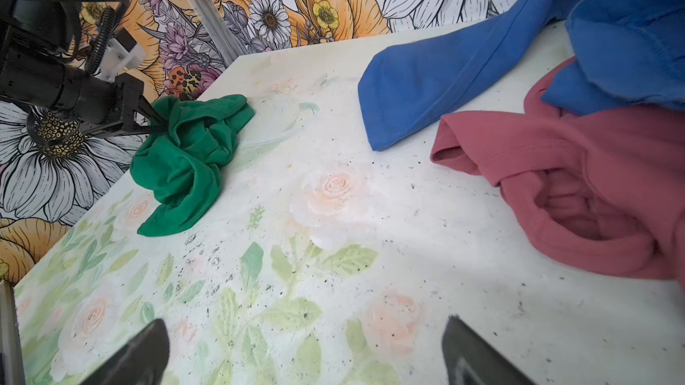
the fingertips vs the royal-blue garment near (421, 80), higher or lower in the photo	lower
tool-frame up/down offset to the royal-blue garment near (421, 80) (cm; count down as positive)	-2.8
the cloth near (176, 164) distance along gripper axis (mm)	318
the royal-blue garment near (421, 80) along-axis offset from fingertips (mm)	304
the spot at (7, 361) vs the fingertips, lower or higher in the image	lower
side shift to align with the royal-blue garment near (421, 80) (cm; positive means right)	15.2
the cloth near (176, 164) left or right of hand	left
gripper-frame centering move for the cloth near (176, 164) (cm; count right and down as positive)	[-18.8, 8.8]
